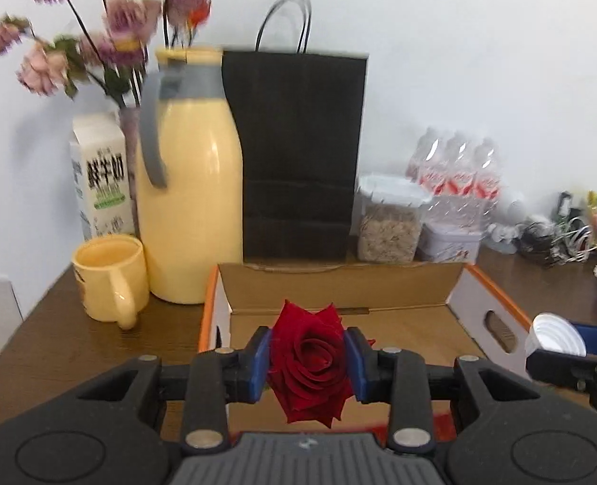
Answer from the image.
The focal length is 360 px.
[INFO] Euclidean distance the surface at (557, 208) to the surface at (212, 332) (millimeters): 837
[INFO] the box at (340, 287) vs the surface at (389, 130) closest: box at (340, 287)
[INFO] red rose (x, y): (309, 360)
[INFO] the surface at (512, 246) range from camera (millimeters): 678
